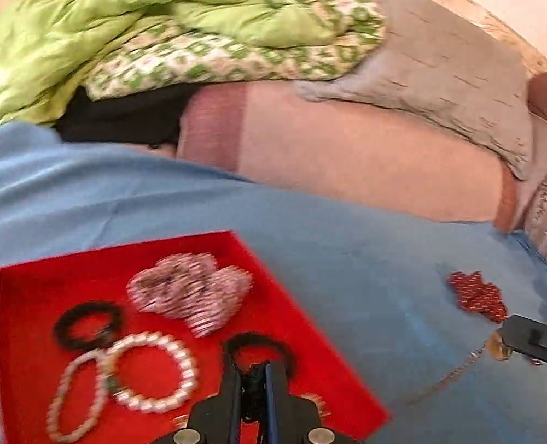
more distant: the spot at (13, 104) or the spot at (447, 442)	the spot at (13, 104)
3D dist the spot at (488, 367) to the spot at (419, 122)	0.504 metres
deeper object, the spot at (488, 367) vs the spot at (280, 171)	the spot at (280, 171)
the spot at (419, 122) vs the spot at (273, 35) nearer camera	the spot at (273, 35)
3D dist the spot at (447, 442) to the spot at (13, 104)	0.739 metres
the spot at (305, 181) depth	0.609 metres
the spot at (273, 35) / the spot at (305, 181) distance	0.273 metres
